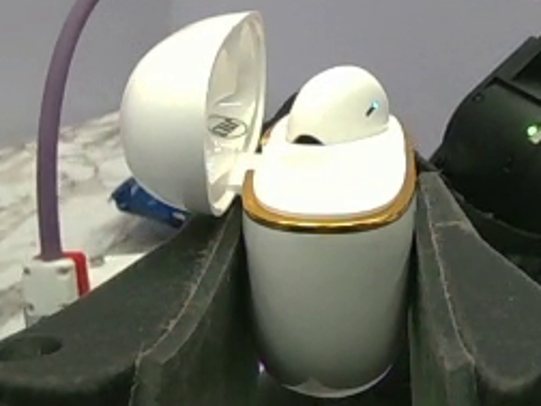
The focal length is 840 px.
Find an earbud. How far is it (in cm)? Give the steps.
Position in the image: (342, 102)
Endpoints: (293, 106), (387, 106)
Size in pixels = 387 − 293 = 94 px
True size ≈ 1.5 cm
Depth = focal length × true size / size in pixels = 840 × 1.5 / 94 = 13.4 cm
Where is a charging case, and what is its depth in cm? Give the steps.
Position in the image: (329, 213)
Endpoints: (183, 29), (399, 344)
Size in pixels = √((399 − 183)² + (344 − 29)²) = 382 px
True size ≈ 5.0 cm
Depth = focal length × true size / size in pixels = 840 × 5.0 / 382 = 11.0 cm
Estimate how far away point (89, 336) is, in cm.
7.8
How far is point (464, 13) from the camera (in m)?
0.88
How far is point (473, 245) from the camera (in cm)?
10.6
